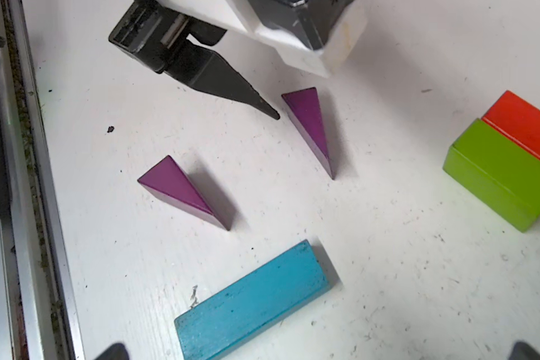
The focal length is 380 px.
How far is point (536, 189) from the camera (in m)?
0.215
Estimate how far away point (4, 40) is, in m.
0.375
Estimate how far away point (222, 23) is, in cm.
15.7
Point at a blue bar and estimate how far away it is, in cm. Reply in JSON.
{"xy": [251, 306], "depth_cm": 21.9}
